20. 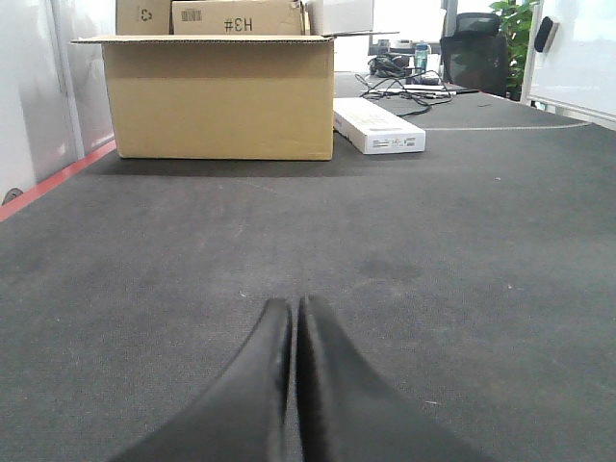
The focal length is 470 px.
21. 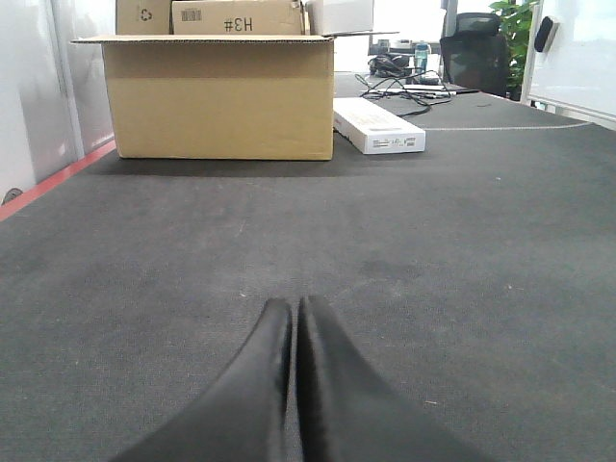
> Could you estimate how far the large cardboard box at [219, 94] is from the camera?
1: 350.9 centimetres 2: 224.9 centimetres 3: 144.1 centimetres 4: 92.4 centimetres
4
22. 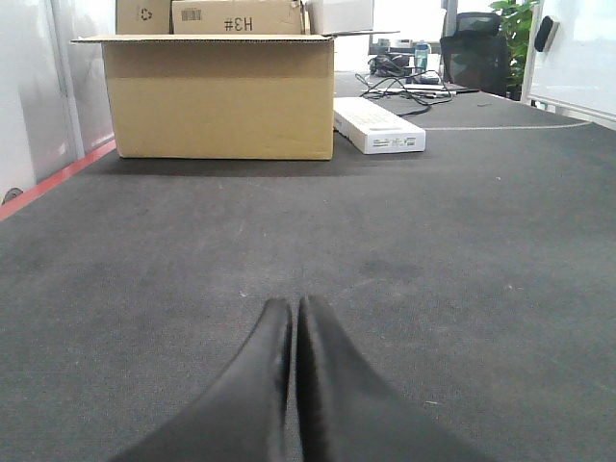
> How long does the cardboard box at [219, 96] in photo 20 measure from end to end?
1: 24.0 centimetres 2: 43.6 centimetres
2
